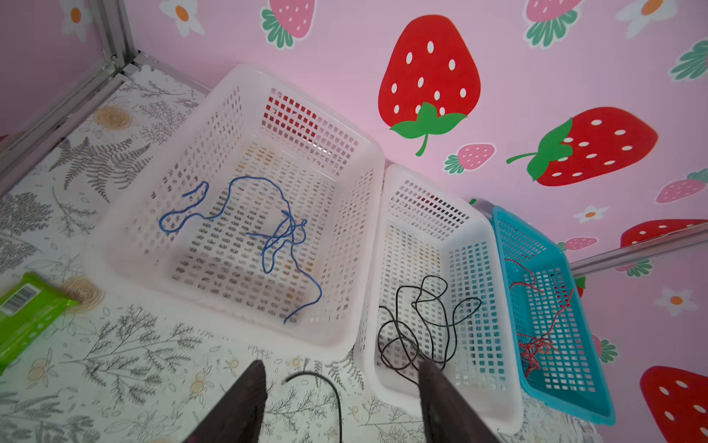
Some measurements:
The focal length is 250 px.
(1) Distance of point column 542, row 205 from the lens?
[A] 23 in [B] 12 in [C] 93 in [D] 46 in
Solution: A
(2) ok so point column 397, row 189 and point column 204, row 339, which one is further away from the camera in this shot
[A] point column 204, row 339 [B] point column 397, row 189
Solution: B
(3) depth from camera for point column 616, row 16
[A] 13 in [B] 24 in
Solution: A
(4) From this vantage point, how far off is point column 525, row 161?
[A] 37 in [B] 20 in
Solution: B
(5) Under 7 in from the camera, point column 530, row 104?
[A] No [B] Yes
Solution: A
